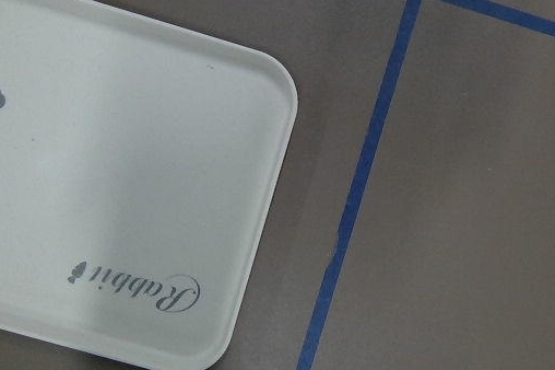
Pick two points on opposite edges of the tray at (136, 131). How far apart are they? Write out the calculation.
Physical size ≈ 22.7 cm
Opposite edges: (50, 340), (144, 18)
Size in the image = √((144 - 50)² + (340 - 18)²) = 335 px
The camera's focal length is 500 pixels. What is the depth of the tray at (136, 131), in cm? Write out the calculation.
Depth = focal length · physical size / size in the image = 500 · 22.7 / 335 = 33.9 cm
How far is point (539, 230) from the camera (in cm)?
35.9
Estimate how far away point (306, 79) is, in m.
0.350
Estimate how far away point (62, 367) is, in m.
0.347
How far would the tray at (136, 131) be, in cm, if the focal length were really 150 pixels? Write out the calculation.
Depth = focal length · physical size / size in the image = 150 · 22.7 / 335 = 10.2 cm
